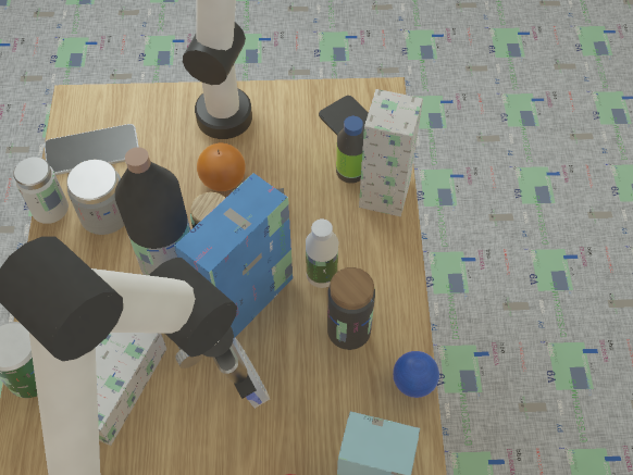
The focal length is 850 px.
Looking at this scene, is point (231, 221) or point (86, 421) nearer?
point (86, 421)

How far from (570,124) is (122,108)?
129.6 cm

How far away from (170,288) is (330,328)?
45.1cm

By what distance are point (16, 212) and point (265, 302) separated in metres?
1.104

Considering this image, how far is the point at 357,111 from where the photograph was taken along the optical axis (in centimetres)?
151.0

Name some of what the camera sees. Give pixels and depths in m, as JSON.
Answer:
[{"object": "bottle", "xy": [150, 210], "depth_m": 1.121}, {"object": "phone", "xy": [90, 147], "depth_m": 1.470}, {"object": "box", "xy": [375, 460], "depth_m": 1.016}]

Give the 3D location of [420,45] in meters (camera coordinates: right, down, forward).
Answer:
(0.300, -0.556, 2.456)

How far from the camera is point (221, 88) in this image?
140.4 cm

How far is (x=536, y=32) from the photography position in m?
2.481

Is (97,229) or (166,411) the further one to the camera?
(97,229)

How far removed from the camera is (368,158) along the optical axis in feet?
4.238

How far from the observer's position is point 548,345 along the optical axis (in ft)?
6.437

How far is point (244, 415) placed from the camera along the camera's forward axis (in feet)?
4.020

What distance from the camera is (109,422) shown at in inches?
45.86

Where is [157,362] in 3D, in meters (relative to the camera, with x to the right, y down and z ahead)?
(-0.237, 0.186, 1.260)

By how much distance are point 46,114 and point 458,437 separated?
1.388 m

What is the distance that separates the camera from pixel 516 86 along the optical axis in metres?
2.373

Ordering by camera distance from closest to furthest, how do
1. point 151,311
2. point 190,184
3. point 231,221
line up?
point 151,311
point 231,221
point 190,184
